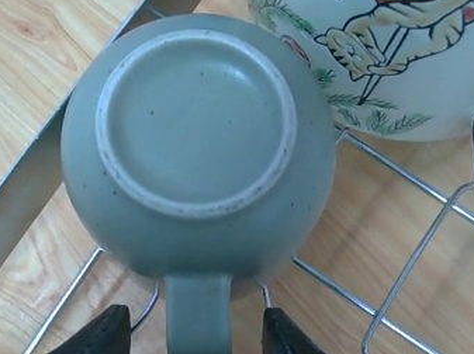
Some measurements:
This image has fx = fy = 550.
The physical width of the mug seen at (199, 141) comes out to 2.2 inches.
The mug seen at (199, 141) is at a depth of 4.2 inches.
